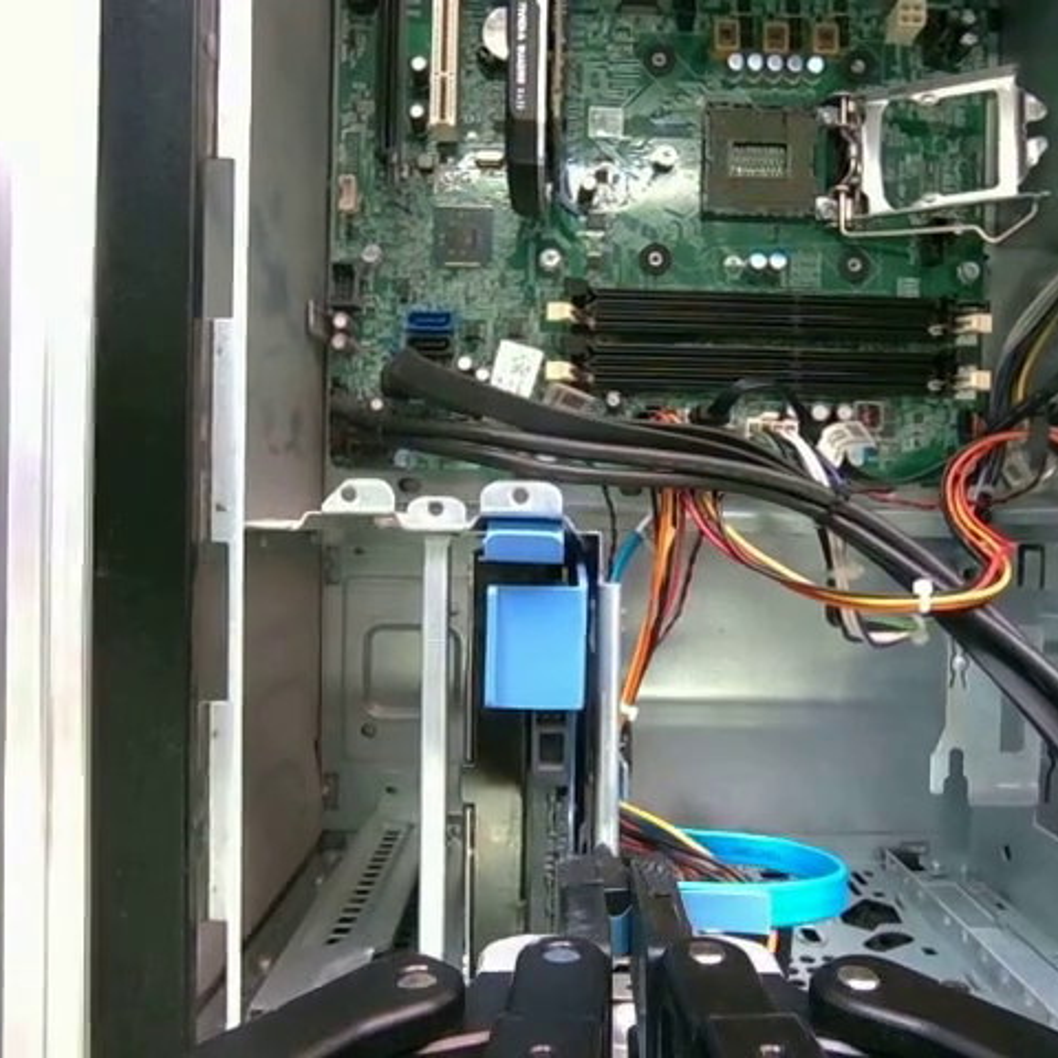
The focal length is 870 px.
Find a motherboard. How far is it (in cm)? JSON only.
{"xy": [585, 214], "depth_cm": 32.3}
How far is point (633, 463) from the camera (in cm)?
25.6
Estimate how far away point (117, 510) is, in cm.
16.6
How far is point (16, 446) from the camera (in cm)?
33.9
